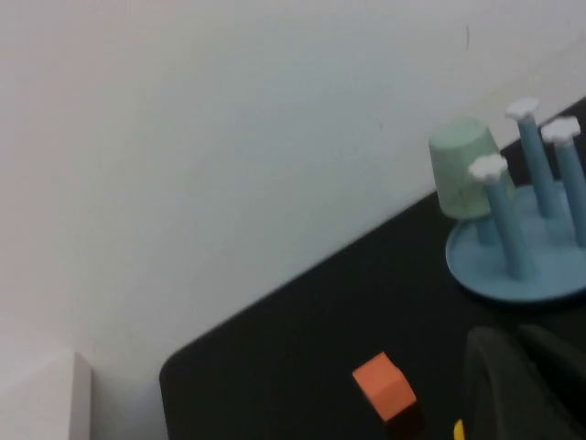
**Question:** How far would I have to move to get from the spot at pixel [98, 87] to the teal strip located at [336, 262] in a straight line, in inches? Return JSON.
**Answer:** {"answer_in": null}

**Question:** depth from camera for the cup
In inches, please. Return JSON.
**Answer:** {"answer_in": 23.1}

